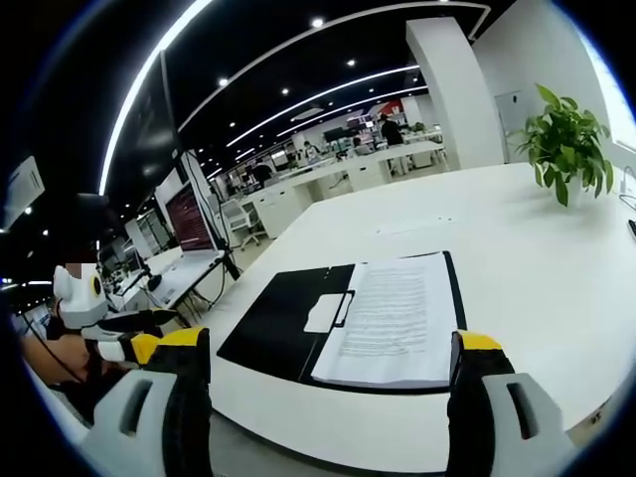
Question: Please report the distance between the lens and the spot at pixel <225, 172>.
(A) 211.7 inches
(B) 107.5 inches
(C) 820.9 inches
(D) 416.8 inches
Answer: A

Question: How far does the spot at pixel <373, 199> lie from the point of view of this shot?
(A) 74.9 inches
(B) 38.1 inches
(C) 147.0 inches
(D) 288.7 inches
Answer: B

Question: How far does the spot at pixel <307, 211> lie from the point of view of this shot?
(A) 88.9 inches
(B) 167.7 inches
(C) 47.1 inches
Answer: C

